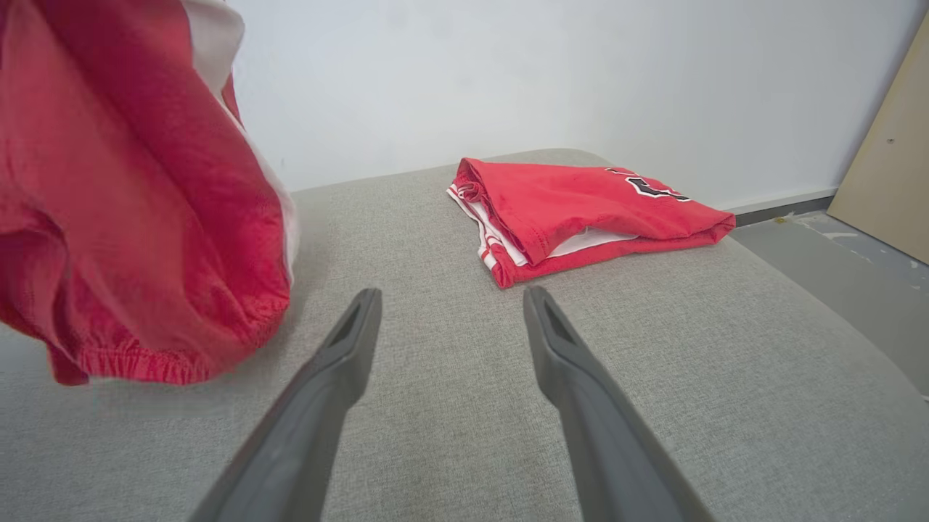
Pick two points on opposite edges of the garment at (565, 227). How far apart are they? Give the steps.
True size ≈ 20.6 cm
Edges: (478, 222), (721, 237)
Apparent size = √((721 - 478)² + (237 - 222)²) = 243 px
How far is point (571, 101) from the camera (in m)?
0.64
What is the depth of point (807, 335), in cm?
22.1
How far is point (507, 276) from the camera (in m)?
0.26
